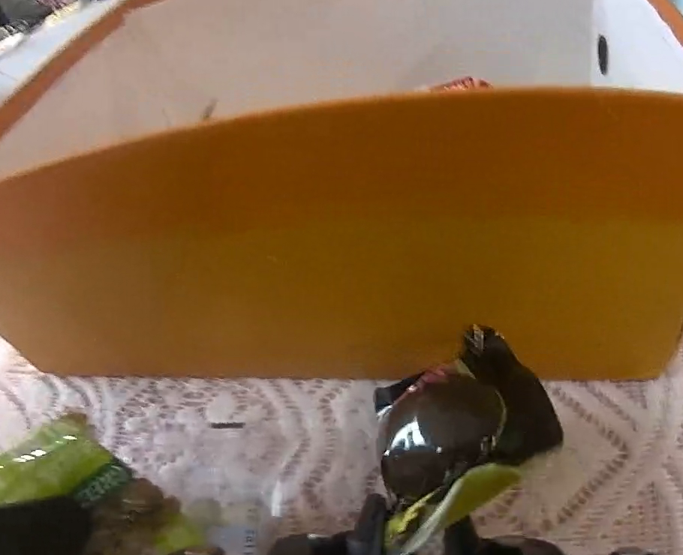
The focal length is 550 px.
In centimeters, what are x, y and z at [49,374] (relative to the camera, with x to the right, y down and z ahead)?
(-15.1, 4.3, 25.9)

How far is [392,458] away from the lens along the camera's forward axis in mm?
125

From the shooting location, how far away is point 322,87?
1.150ft

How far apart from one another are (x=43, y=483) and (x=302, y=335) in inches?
3.93

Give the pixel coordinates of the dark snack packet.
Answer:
[449, 430]

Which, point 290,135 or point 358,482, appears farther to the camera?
point 358,482

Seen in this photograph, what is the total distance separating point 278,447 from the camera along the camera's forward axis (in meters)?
0.200

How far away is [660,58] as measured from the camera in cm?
16.7

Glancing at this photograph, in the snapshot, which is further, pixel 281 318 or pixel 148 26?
pixel 148 26

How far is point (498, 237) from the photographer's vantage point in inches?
5.80

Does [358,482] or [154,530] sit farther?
[358,482]

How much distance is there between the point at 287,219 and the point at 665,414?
14.3cm

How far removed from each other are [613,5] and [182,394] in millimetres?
268

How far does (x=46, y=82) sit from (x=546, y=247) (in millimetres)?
269

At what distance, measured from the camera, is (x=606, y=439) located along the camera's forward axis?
0.170 metres

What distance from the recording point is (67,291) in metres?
0.200

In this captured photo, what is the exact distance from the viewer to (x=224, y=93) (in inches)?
14.34

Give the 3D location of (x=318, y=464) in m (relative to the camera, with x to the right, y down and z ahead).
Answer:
(-0.009, 0.065, 0.191)
